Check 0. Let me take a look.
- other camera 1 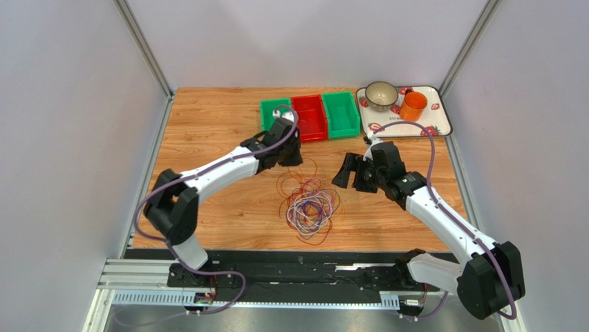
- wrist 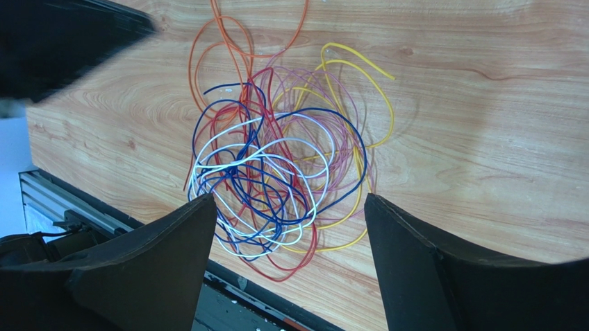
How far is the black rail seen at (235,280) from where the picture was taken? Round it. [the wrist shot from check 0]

38 centimeters.

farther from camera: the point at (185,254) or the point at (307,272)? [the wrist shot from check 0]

The point at (307,272).

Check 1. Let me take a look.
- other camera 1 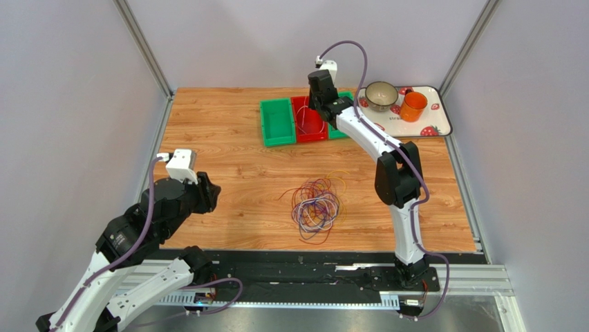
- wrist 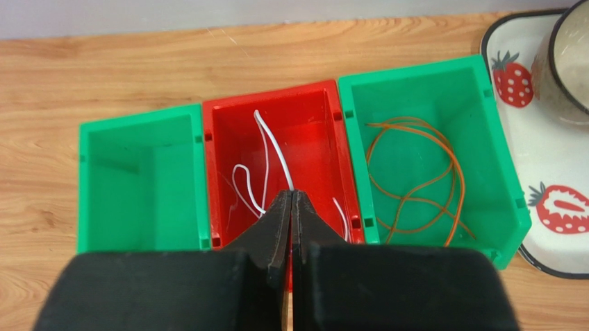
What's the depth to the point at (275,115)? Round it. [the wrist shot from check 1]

29 centimeters.

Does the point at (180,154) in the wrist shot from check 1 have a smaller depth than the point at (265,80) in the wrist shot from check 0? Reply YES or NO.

NO.

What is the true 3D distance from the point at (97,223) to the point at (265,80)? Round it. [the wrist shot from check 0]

42 centimeters.

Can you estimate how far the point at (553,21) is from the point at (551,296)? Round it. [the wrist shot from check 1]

27 centimeters.

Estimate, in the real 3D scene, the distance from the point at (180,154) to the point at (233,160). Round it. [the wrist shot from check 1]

8 centimeters.

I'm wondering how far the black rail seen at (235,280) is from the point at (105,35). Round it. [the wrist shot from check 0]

31 centimeters.

